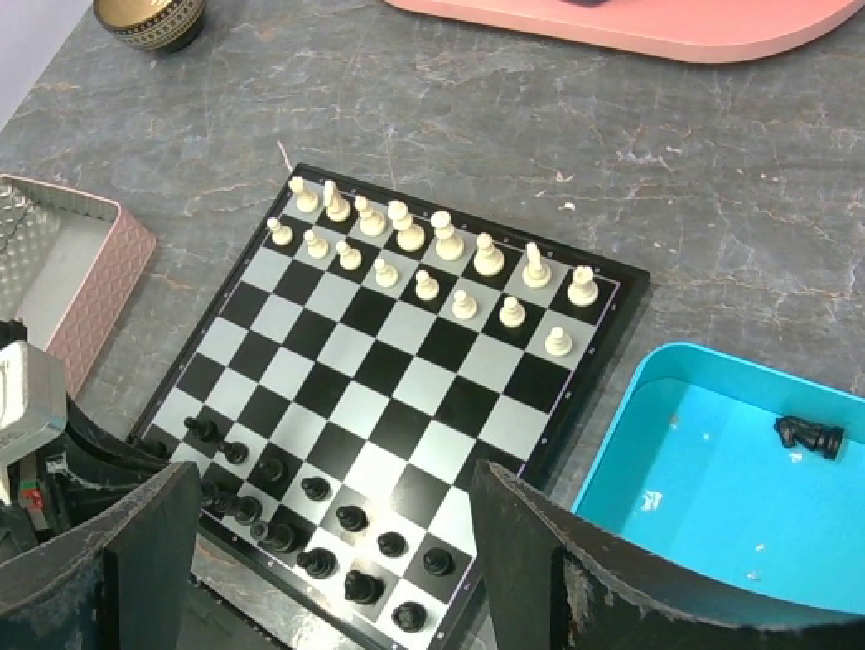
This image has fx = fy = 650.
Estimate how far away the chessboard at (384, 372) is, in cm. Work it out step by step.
Real size ~ 28.0 cm
Endpoints: (272, 582), (469, 215)
Size in the image = sqrt((469 - 272)**2 + (582 - 215)**2) = 417 px
Distance from the camera = focal length * real size / size in the image = 650 * 28.0 / 417 = 43.6 cm
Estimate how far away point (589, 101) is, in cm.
46.7
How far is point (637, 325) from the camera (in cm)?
40.4
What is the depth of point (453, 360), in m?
0.419
